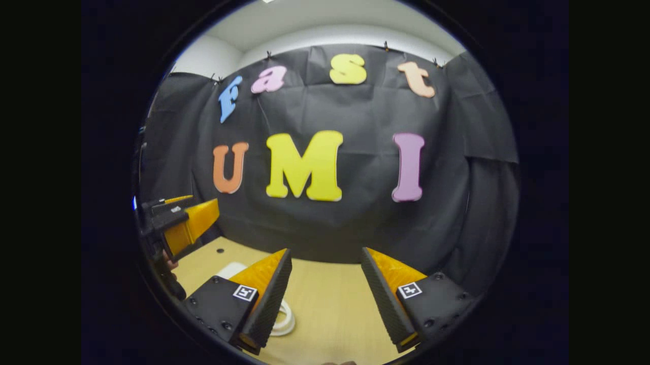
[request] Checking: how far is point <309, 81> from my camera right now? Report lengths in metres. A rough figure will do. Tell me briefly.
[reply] 0.65 m.
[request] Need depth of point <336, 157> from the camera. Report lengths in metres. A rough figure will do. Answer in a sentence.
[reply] I'd say 0.69 m.
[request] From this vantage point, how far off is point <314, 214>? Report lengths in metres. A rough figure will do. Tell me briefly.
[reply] Looks like 0.74 m.
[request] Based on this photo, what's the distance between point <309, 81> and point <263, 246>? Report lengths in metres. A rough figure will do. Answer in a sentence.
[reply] I get 1.02 m.
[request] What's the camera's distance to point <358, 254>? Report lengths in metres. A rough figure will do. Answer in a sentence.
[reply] It's 0.75 m away.
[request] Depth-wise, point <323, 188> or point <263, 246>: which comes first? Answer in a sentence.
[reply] Point <323, 188> sits closer.
